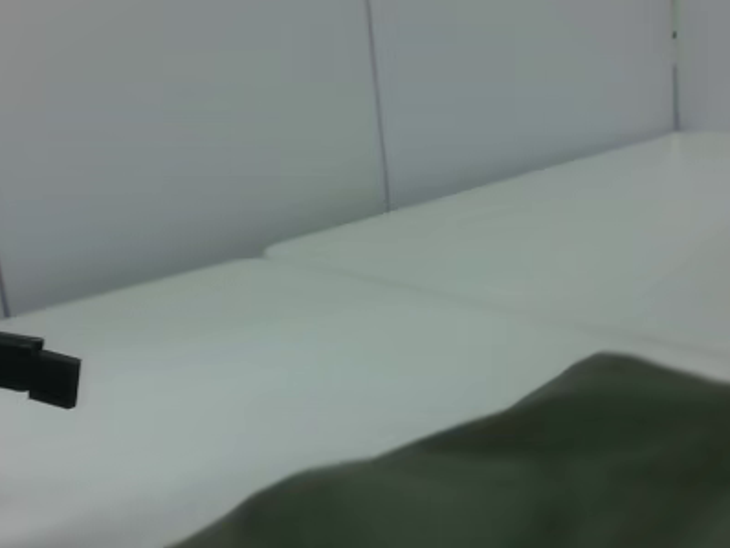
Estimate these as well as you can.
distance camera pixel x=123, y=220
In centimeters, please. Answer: About 94.7 cm
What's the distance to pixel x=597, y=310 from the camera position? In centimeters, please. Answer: About 70.8 cm
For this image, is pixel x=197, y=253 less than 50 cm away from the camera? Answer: Nope
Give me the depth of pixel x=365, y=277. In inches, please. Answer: About 33.7 in
